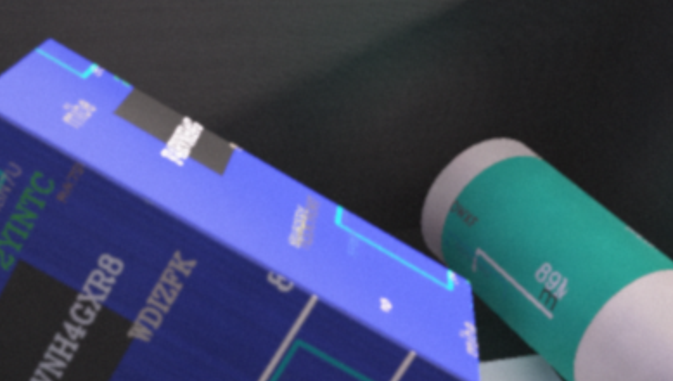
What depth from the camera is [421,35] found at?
1.840ft

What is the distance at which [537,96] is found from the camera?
0.62m

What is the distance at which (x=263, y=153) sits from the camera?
1.843ft

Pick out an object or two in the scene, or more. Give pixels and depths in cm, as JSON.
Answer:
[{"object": "box", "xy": [179, 314], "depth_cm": 32.7}, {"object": "bottle", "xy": [608, 310], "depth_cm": 50.6}]

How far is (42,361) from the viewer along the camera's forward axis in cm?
33.2

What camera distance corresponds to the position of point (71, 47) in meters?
0.49

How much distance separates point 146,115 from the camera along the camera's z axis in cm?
37.0

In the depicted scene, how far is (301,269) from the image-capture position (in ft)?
1.09

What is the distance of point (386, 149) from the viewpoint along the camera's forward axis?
23.40 inches
